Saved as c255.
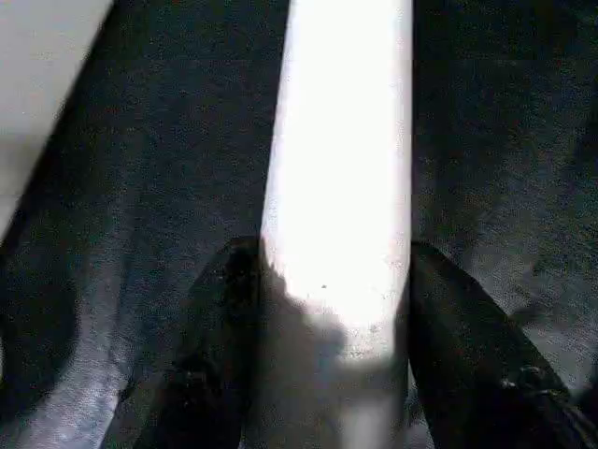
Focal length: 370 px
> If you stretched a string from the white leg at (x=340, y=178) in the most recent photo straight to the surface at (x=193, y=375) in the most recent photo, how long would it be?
About 0.051 m.
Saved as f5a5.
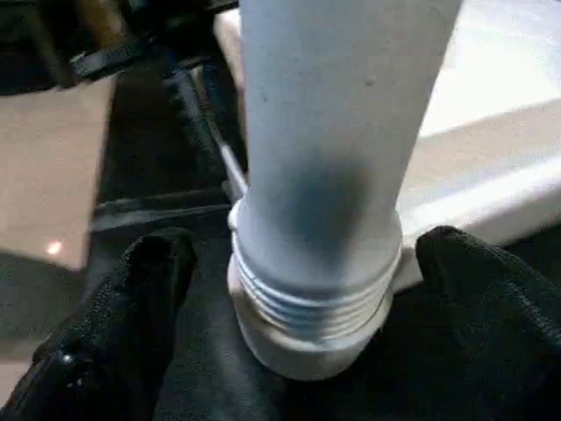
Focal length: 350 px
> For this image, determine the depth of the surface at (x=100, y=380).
About 0.061 m.
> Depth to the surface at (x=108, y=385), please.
About 0.062 m.
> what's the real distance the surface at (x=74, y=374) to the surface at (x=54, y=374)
About 0.003 m.
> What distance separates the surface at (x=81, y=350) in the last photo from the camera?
About 0.060 m.
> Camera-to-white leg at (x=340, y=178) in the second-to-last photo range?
About 0.086 m.
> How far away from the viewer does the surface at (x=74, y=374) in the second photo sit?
About 0.058 m.
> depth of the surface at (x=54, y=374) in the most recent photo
About 0.056 m.
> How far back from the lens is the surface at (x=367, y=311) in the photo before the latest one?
About 0.080 m.
